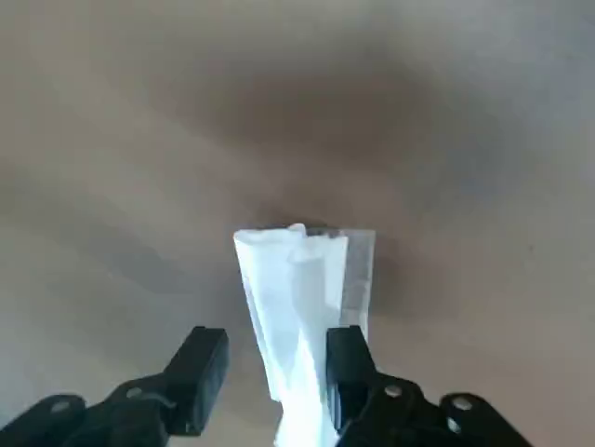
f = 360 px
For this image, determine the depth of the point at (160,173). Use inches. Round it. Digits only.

6

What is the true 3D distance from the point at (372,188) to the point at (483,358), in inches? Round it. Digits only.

4

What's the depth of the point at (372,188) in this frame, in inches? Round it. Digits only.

6

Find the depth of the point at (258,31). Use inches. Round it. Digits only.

5

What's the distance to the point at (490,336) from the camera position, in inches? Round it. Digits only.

7

